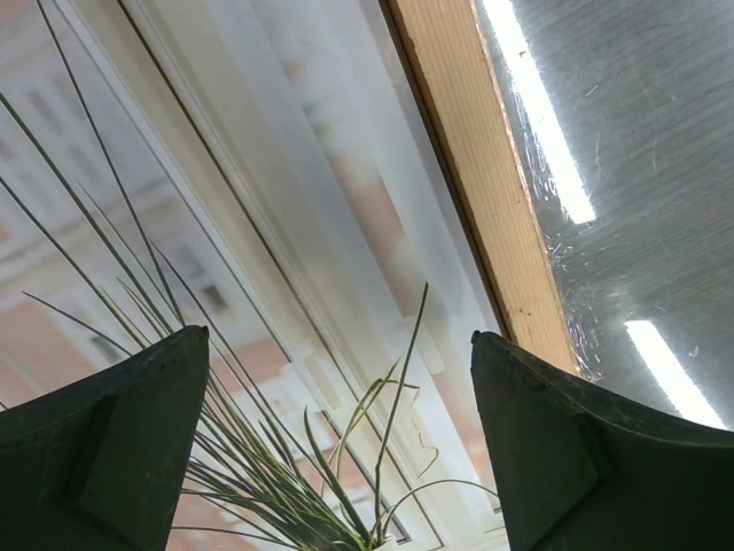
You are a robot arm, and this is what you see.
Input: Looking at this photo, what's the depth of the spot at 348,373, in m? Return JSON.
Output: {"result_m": 0.174}
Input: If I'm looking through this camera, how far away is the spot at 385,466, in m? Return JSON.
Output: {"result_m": 0.198}
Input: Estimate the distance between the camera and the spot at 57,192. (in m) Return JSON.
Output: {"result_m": 0.134}
